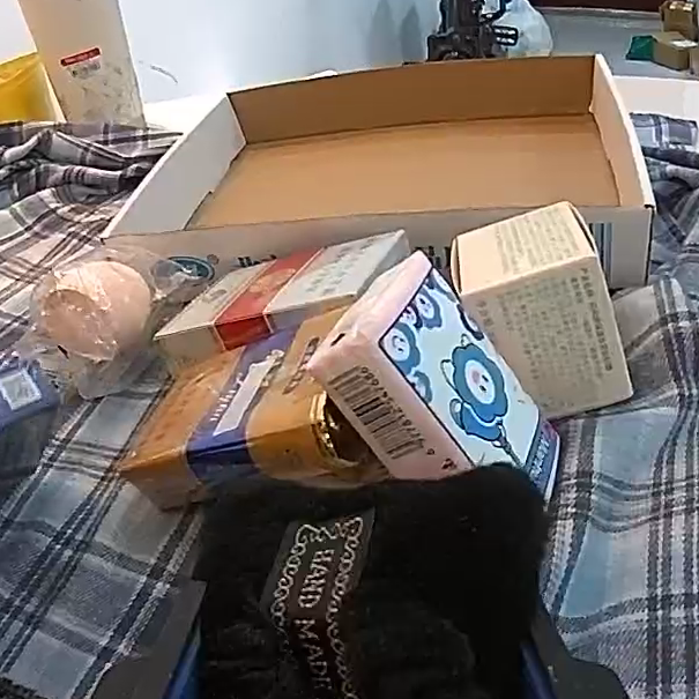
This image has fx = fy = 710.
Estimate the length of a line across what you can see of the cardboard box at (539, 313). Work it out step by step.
Actual span ≈ 6.6 cm
Endpoints: (508, 219), (573, 413)
Span in the image = √((573 − 508)² + (413 − 219)²) = 205 px
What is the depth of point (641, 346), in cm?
22.1
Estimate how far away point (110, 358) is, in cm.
24.6
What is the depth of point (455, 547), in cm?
10.3
